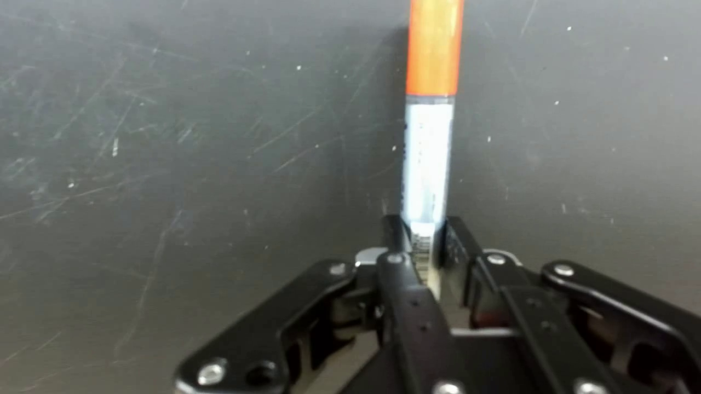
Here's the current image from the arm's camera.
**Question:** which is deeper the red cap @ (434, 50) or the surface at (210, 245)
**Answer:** the surface at (210, 245)

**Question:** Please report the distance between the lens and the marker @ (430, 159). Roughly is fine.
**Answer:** 6 in

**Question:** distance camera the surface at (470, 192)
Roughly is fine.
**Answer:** 8 in

